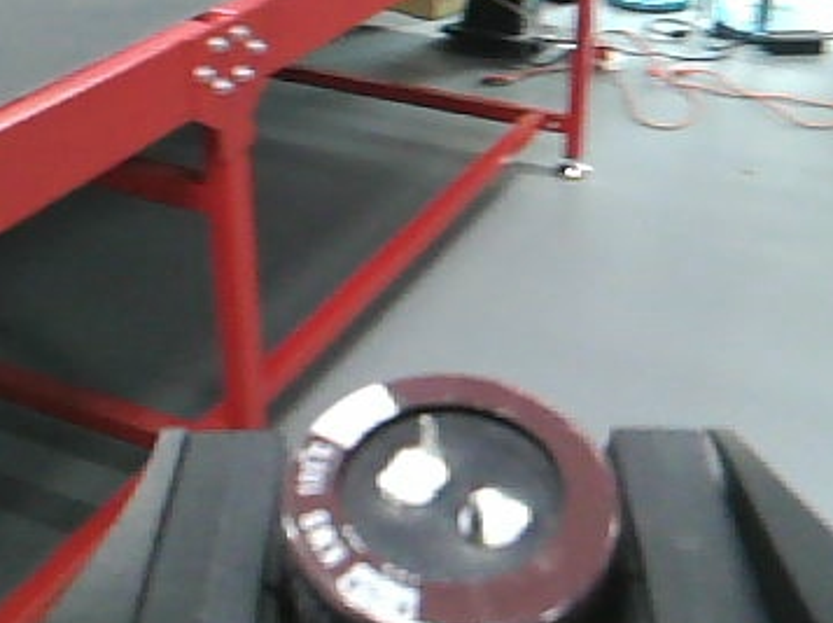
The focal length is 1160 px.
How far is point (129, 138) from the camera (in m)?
1.18
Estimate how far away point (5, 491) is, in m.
1.69
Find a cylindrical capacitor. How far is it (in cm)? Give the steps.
Location: (449, 512)
Endpoints: (290, 586), (600, 586)
Size in pixels = 600 − 290 = 310 px
Physical size ≈ 2.5 cm
Distance = focal length × physical size ÷ size in pixels = 1160 × 2.5 ÷ 310 = 9.4 cm
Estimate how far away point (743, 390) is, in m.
1.88
